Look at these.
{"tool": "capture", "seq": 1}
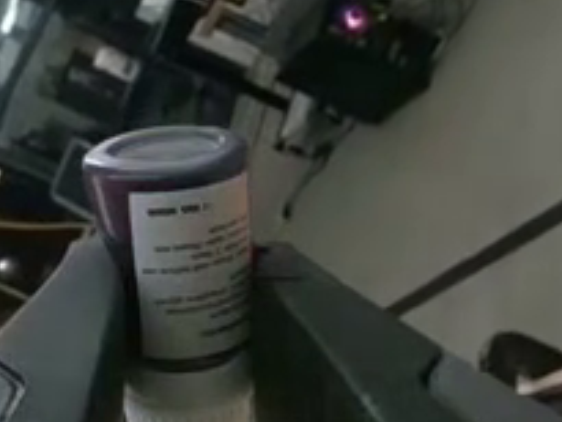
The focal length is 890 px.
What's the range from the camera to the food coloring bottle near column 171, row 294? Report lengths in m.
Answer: Maybe 0.10 m.
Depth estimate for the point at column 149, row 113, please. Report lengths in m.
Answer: It's roughly 5.05 m from the lens.
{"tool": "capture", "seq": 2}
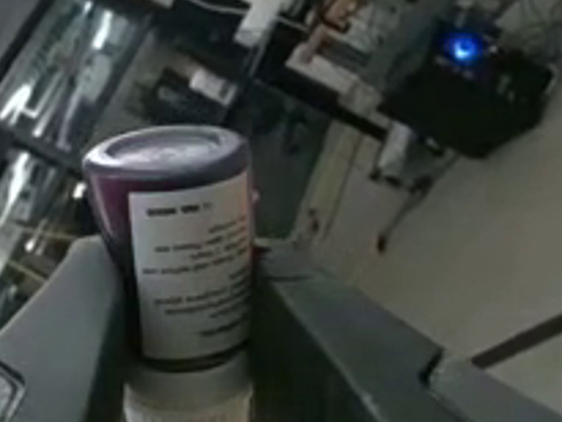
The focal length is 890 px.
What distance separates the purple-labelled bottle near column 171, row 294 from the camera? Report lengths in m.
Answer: About 0.10 m.
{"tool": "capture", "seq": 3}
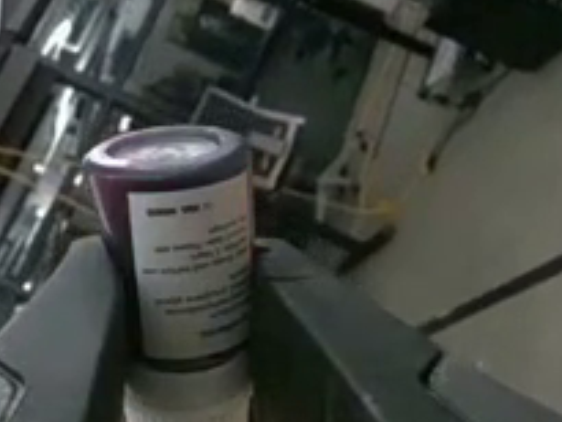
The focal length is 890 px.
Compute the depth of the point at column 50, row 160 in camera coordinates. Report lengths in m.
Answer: Close to 4.57 m.
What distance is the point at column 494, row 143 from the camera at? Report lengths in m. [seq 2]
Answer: About 3.79 m from the camera.
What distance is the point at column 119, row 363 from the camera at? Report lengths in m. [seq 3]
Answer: 0.07 m.
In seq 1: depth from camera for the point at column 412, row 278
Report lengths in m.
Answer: Maybe 3.07 m.
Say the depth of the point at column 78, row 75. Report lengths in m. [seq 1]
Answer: The point at column 78, row 75 sits about 4.80 m away.
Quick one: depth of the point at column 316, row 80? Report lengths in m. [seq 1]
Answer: Around 3.79 m.
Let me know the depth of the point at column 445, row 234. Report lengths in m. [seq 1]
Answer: 2.99 m, roughly.
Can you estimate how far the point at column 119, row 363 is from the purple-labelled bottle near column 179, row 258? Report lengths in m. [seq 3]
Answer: About 0.02 m.
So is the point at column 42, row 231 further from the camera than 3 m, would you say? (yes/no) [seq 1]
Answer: Yes
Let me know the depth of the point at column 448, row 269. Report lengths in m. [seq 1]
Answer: 2.88 m from the camera.
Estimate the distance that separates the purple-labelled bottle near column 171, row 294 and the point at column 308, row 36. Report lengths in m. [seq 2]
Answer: roughly 3.73 m
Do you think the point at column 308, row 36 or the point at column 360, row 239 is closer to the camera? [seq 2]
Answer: The point at column 308, row 36.
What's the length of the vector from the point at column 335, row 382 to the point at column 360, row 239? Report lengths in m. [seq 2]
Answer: My estimate is 4.97 m.
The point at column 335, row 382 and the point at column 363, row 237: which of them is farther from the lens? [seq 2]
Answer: The point at column 363, row 237 lies farther out.
